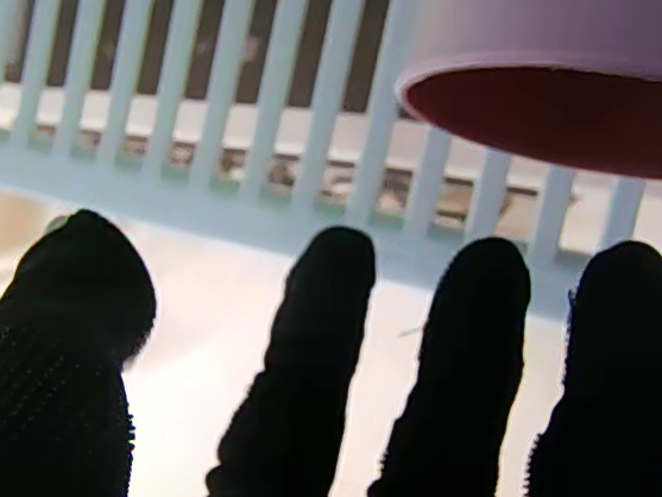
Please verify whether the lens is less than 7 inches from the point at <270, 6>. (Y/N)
N
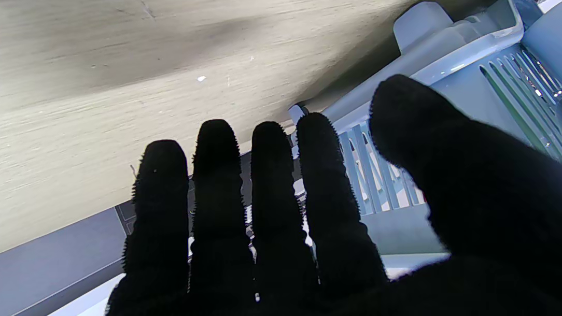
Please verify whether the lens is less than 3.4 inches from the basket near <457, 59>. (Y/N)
N
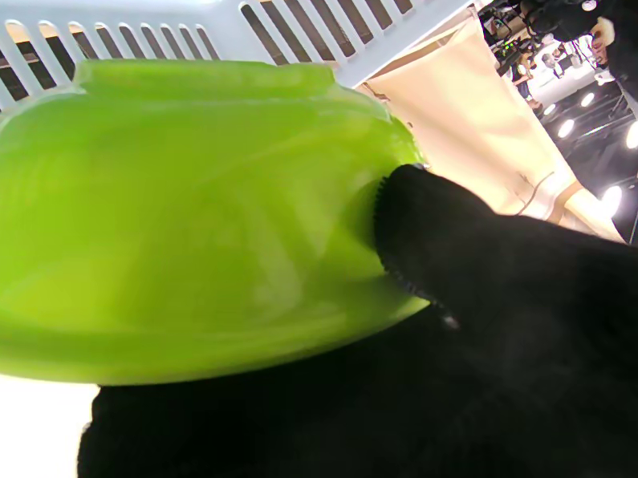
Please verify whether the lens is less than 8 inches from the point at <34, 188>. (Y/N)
Y
